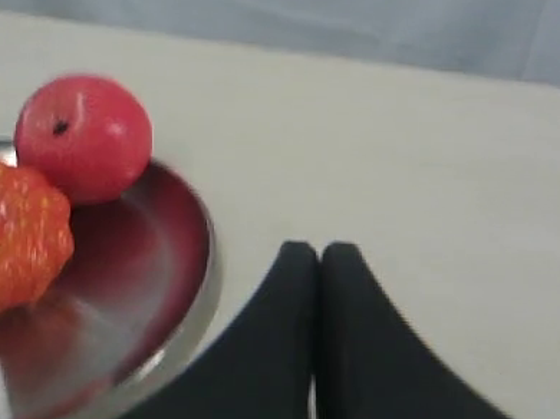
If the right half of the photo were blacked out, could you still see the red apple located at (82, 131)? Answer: yes
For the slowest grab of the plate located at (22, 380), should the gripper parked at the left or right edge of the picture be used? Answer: right
